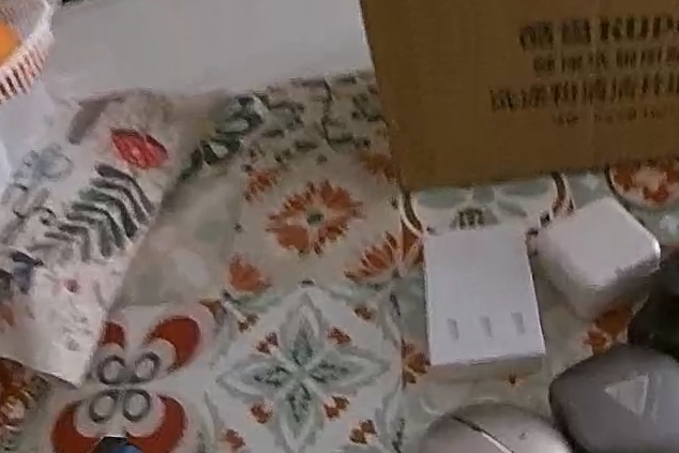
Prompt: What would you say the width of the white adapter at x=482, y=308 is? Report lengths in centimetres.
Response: 4.7 cm

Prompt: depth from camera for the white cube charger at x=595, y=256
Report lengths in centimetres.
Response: 27.4 cm

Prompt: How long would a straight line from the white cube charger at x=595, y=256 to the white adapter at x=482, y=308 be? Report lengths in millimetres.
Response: 54 mm

